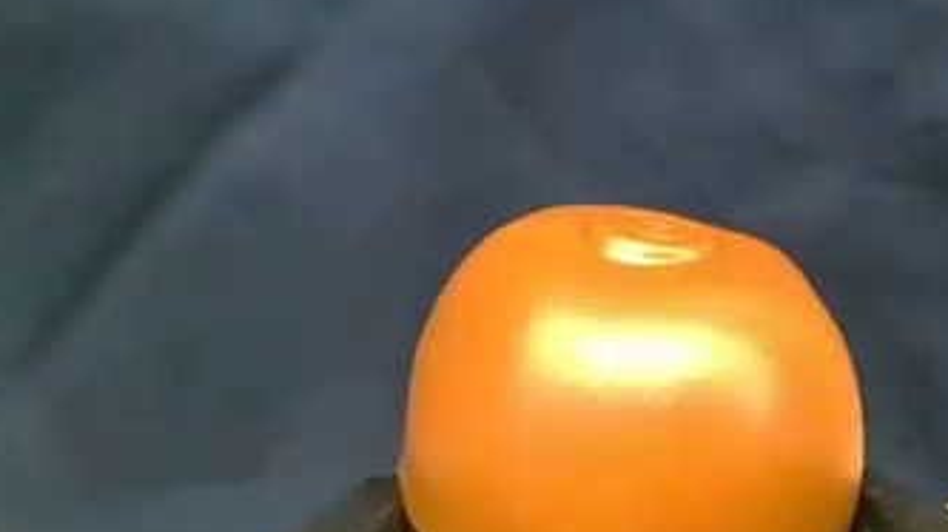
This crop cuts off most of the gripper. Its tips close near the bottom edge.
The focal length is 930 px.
the brown fruit distance (gripper tips): 2.7 centimetres.
finger-to-dark cloth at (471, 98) gap: 6.3 centimetres.
